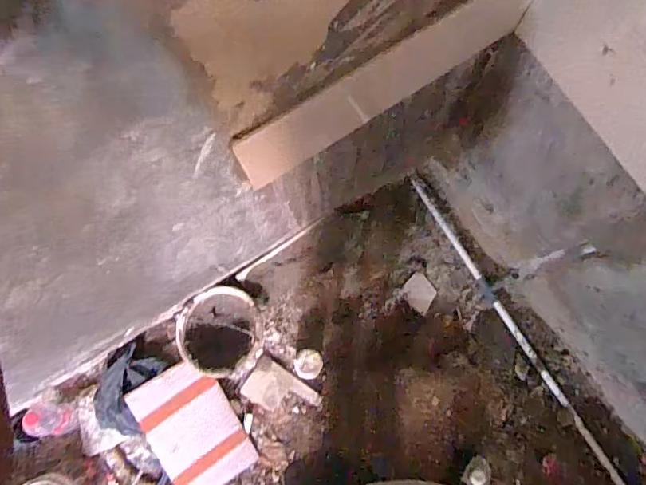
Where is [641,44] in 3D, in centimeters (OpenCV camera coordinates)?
(48.8, -30.3, 71.1)

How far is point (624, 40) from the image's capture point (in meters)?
0.730

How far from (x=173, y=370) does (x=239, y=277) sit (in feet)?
1.213

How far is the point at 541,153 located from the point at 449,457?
1.097 metres

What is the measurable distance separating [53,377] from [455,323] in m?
1.375

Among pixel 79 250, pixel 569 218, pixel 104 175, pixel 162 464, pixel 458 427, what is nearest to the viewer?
pixel 104 175

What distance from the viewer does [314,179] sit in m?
1.088

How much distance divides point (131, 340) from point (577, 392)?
5.076ft

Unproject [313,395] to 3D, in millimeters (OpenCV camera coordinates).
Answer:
(-32, 496, 1507)

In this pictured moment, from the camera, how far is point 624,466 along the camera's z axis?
61.99 inches

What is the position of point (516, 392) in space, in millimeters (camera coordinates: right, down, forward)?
(689, 533, 1655)

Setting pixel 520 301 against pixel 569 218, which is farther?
pixel 520 301

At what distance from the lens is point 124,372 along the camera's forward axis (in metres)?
1.441

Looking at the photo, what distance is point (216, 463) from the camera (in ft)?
4.943

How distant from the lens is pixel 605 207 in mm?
1009

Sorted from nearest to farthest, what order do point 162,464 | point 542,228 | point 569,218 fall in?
point 569,218
point 542,228
point 162,464

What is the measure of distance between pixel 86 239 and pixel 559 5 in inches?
33.44

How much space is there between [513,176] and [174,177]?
935 mm

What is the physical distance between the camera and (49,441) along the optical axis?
5.031 feet

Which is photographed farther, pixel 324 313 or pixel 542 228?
pixel 324 313

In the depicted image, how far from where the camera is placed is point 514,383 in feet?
5.464

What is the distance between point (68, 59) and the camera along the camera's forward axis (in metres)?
0.392

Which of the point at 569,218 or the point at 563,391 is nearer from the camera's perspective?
the point at 569,218
